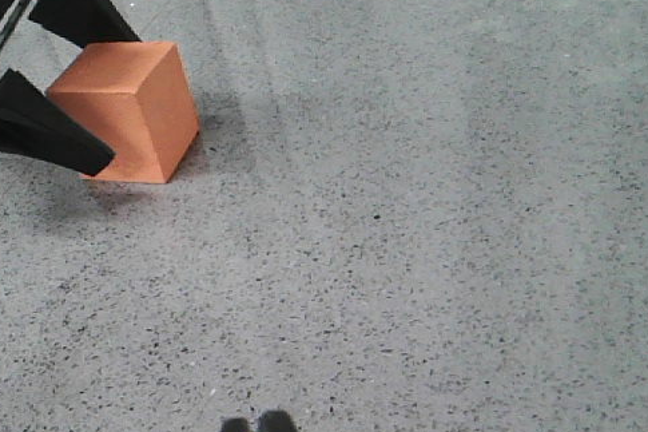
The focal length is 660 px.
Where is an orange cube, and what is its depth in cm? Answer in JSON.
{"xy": [126, 90], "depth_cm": 35.8}
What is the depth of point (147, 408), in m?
0.282
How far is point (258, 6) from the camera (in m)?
0.563
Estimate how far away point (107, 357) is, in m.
0.306
